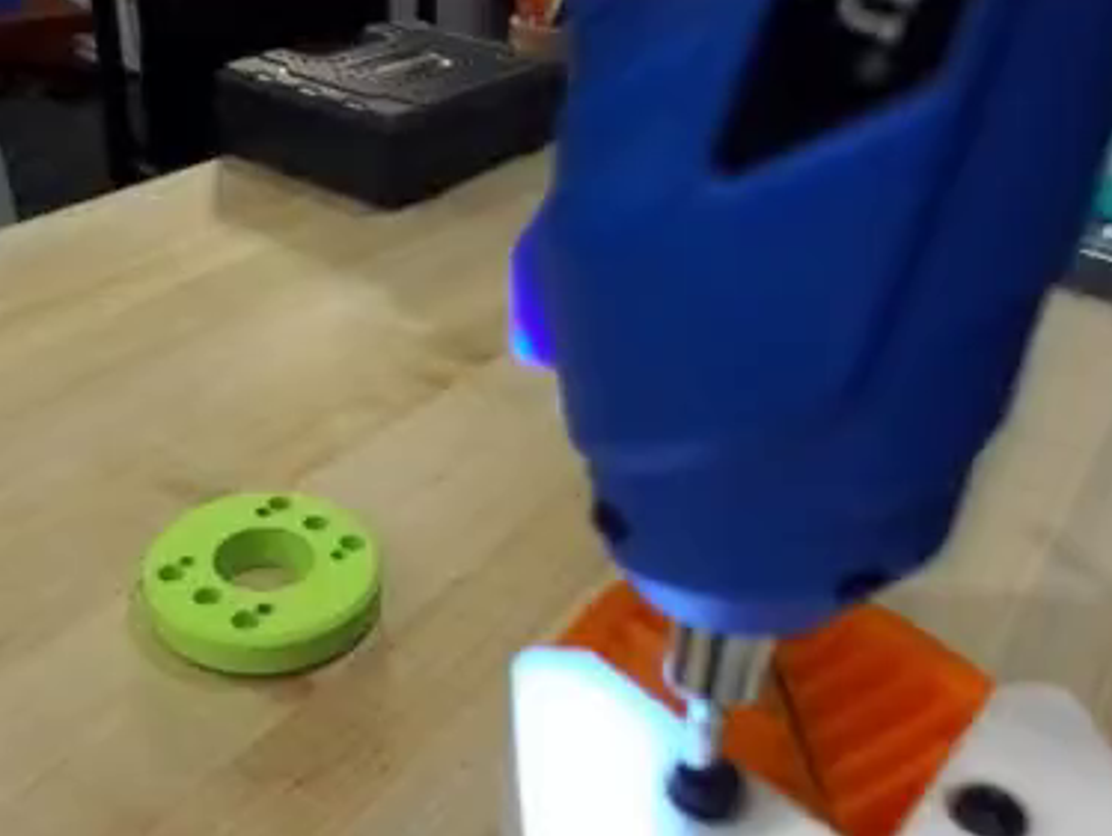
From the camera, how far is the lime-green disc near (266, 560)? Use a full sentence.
The lime-green disc near (266, 560) lies at roughly 429 mm from the camera.
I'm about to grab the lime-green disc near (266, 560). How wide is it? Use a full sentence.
In reality, the lime-green disc near (266, 560) is 86 mm wide.
